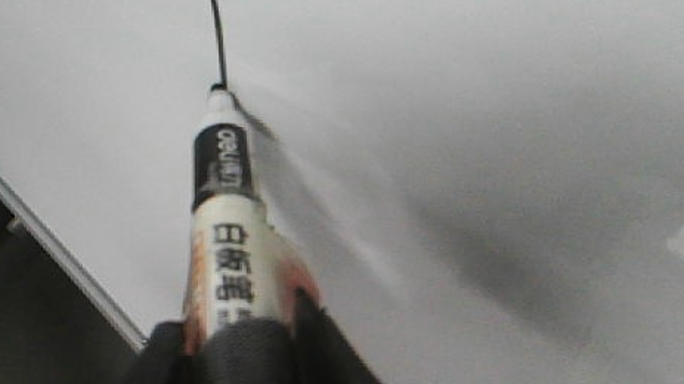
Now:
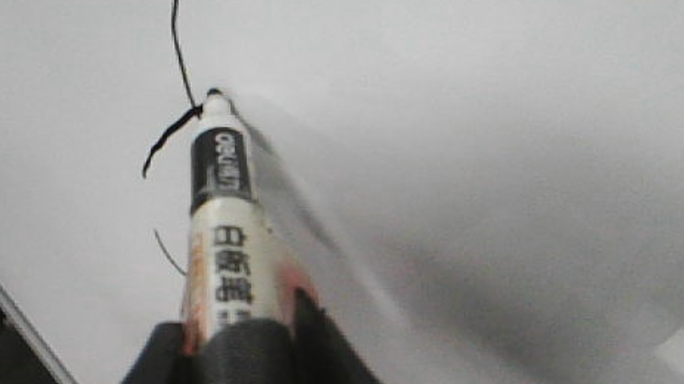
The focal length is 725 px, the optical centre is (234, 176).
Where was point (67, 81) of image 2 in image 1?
out of view
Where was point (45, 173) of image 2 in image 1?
[15, 7]
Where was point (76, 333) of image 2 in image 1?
[63, 192]
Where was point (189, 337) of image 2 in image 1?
on the gripper
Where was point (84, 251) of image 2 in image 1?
[63, 93]
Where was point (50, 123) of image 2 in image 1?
out of view
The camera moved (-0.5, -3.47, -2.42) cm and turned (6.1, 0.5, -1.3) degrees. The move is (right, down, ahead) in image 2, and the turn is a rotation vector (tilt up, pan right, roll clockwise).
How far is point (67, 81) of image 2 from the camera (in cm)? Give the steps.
Same point in image 1: out of view, so can't triangulate
Depth by eye ≈ 26.0 cm
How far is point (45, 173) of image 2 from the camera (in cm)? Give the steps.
Same point in image 1: (15, 7)
Lens distortion: small
Without the rotation = (15, 7) rotated by (-6.1, -0.5, 1.3) degrees = (15, 81)
Disparity in y = 81 − 173 = -92 px
Pixels from centre = 81 − 176 = -95 px
Depth = (focal length × move down − pixels from centre × move ahead) / disparity = (725 × (-3.47) − (-95) × (-2.42)) / (-92) = (-2515.75 − 229.9) / (-92) = -2745.65 / (-92) = 29.8 cm
